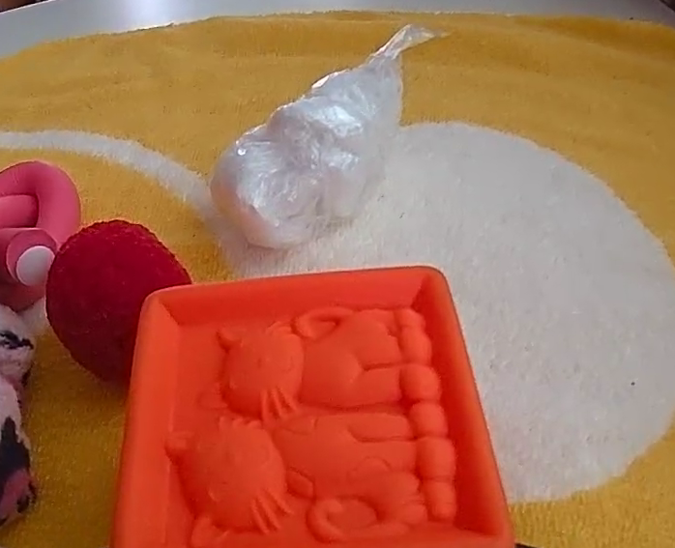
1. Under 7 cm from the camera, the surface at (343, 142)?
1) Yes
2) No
2)
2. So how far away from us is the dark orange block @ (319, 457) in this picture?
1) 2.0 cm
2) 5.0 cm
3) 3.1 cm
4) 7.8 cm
4)
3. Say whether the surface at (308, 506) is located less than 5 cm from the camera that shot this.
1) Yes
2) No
2)
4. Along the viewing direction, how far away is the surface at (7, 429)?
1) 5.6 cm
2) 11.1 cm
2)
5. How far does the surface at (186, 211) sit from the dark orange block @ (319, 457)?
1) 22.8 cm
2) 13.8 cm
2)
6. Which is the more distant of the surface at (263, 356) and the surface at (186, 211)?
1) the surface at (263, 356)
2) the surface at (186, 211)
2)
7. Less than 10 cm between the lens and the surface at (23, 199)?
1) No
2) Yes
1)
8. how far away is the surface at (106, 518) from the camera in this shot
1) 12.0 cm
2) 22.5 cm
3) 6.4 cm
1)
